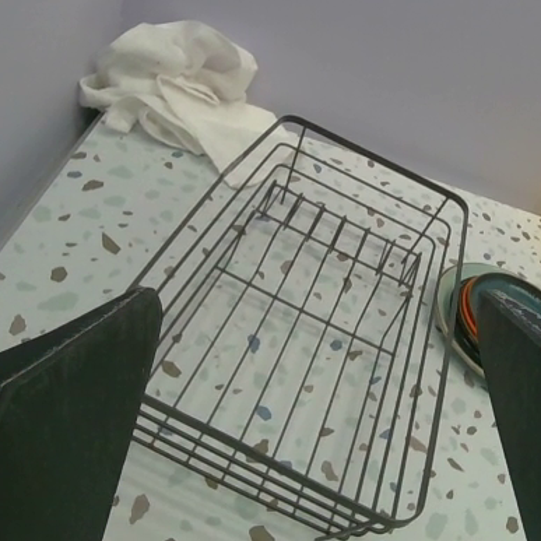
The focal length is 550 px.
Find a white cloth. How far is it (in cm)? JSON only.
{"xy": [175, 80], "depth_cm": 74.5}
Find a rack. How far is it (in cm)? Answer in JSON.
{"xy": [297, 389], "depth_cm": 51.9}
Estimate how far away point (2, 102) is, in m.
0.510
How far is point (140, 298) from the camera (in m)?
0.135
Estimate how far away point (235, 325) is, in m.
0.548
